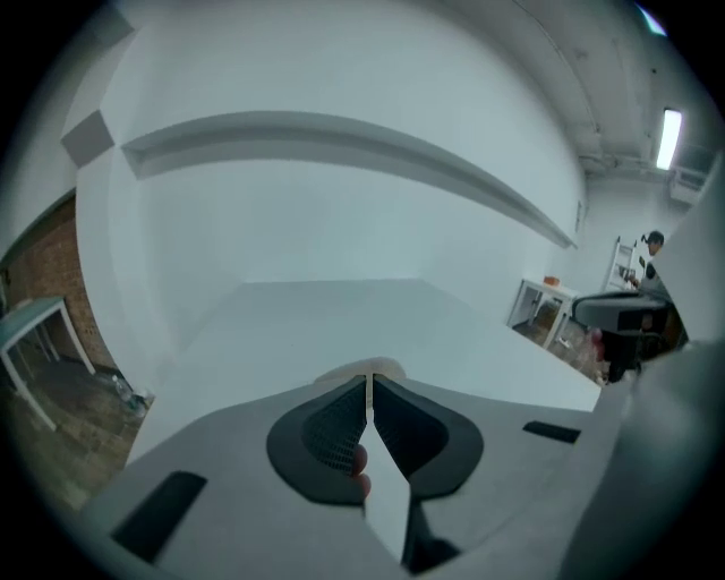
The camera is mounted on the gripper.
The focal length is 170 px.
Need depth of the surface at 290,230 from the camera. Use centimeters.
74.9 centimeters
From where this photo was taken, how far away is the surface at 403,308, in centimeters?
65.0 centimeters
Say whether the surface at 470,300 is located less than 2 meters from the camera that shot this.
yes
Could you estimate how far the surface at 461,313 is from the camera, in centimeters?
64.8 centimeters
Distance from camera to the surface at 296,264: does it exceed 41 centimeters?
yes
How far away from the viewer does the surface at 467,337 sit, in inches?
19.2 inches
